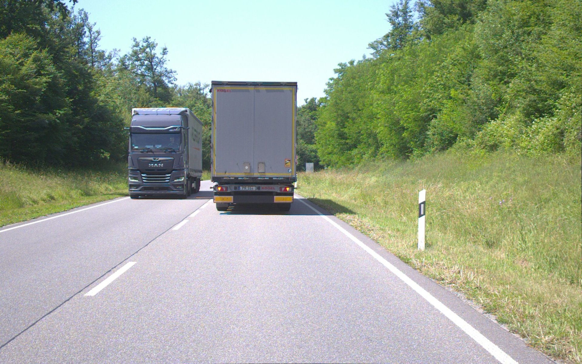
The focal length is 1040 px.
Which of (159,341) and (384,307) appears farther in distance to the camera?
(384,307)

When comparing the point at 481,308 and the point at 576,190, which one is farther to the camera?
the point at 576,190

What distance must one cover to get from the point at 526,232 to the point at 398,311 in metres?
6.63

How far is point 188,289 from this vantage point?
41.4 ft

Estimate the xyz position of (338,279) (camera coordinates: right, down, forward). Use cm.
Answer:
(67, 135, 1388)

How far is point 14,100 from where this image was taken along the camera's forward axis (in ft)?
185

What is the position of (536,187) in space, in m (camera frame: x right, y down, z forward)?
(6.84, 0.26, 28.78)

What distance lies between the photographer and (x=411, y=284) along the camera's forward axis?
13281mm

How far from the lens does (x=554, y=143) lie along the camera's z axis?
33.7m

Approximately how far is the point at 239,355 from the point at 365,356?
1.01 metres

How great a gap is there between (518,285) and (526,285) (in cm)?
16

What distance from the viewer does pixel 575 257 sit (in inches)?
551

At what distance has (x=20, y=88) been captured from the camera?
5620 cm

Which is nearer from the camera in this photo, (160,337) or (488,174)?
(160,337)

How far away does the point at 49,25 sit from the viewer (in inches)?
2612

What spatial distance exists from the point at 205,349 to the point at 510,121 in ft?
119

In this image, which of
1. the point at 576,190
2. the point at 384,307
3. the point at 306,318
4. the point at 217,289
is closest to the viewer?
the point at 306,318

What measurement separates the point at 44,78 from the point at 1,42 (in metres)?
3.16

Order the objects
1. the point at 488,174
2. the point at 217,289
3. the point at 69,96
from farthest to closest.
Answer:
the point at 69,96, the point at 488,174, the point at 217,289

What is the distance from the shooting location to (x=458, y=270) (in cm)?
1491

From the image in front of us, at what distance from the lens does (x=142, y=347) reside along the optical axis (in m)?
8.62

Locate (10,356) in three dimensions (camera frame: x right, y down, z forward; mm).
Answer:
(-2192, 1393, 8165)

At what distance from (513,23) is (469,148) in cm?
606
